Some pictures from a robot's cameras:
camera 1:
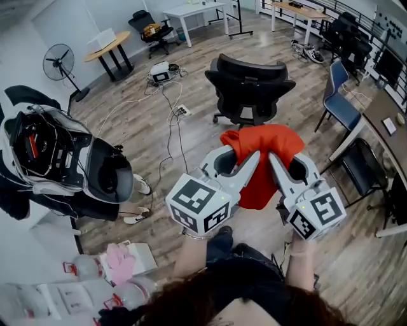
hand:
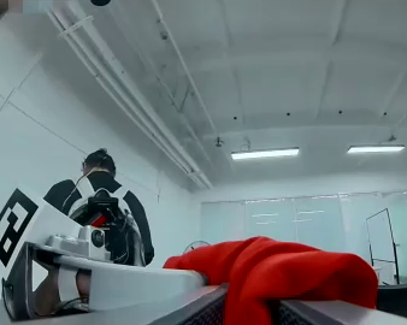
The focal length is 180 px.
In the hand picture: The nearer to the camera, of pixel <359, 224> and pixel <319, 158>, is pixel <359, 224>.
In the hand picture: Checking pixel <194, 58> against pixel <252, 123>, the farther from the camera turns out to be pixel <252, 123>.
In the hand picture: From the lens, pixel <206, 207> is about 4.4m away.
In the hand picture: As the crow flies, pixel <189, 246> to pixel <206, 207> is 1.1m.
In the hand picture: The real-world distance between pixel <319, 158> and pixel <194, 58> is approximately 3.6m.
